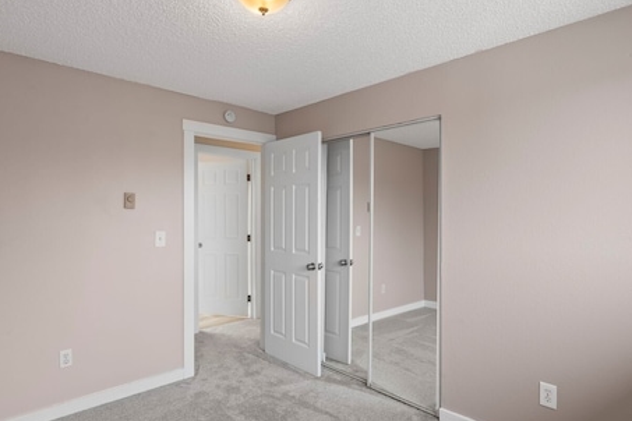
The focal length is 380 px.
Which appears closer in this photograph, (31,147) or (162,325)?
(31,147)

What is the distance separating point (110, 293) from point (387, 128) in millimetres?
2383

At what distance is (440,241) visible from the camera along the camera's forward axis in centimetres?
246

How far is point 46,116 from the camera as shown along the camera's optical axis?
2.55 metres

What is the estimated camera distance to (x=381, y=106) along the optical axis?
2.85 metres

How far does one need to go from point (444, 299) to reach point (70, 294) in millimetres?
2520

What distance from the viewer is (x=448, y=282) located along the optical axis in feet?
8.00

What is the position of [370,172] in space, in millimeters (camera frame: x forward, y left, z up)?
(3270, -481, 337)

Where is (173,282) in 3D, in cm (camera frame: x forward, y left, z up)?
(314, 115, -58)

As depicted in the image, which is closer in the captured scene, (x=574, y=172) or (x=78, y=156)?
(x=574, y=172)

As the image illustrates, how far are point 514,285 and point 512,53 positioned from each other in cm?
134

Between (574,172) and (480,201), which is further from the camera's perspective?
(480,201)

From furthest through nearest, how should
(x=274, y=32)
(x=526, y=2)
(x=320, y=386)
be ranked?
(x=320, y=386), (x=274, y=32), (x=526, y=2)

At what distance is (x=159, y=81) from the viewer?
2901mm

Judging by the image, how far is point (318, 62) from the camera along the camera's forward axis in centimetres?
249

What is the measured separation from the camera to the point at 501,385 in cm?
220

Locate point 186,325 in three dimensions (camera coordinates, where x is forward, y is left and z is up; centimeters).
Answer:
(318, 106, -94)

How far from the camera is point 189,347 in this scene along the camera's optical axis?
320 centimetres

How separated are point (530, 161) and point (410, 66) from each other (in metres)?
1.00

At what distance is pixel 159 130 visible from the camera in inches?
120

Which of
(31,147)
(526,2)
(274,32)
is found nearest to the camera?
(526,2)

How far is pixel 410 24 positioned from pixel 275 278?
2.46m

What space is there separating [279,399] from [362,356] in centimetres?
102
